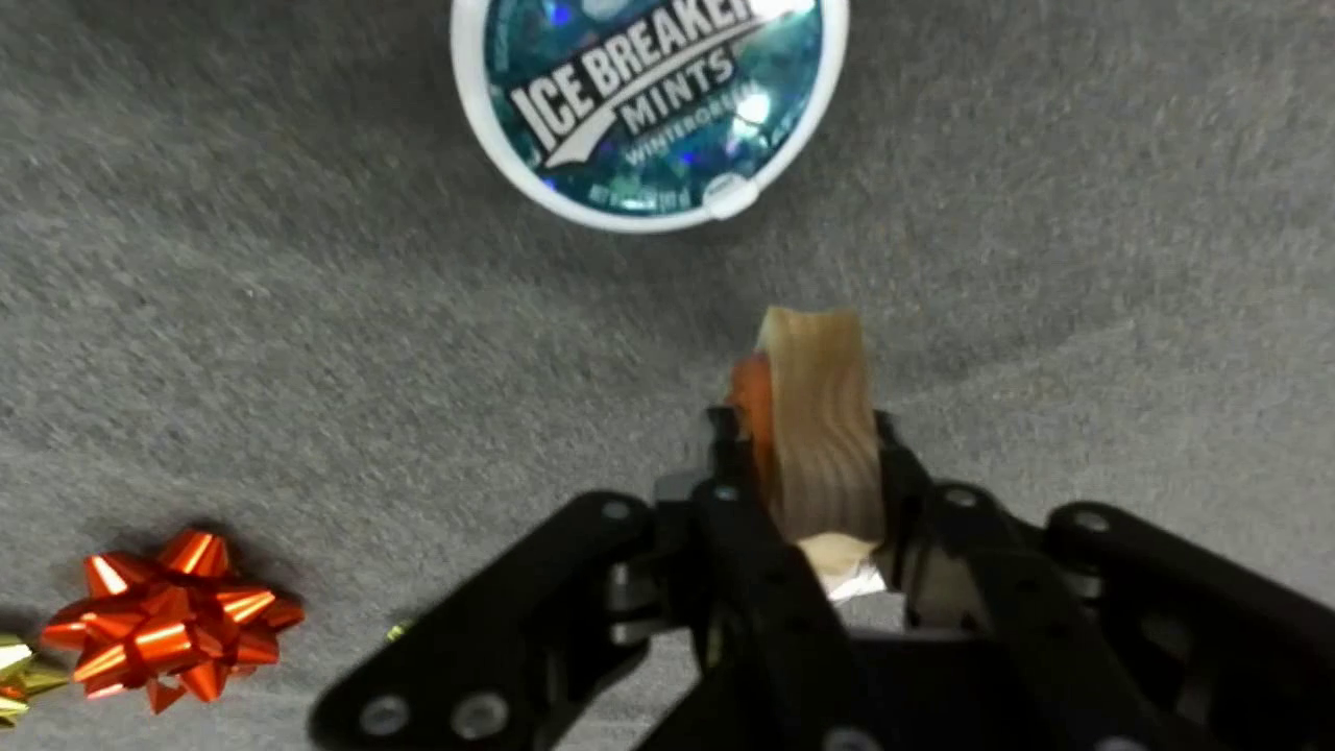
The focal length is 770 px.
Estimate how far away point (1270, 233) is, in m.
0.236
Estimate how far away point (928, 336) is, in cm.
23.8
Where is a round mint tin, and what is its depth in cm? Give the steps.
Position in the image: (652, 104)
Endpoints: (465, 116), (822, 116)
Size in pixels = 822 - 465 = 357 px
True size ~ 7.6 cm
Depth = focal length * true size / size in pixels = 770 * 7.6 / 357 = 16.4 cm
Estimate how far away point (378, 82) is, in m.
0.161
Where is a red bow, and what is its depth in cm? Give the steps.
Position in the image: (172, 621)
Endpoints: (110, 695), (230, 553)
Size in pixels = sqrt((230 - 110)**2 + (695 - 553)**2) = 186 px
True size ~ 5.6 cm
Depth = focal length * true size / size in pixels = 770 * 5.6 / 186 = 23.2 cm
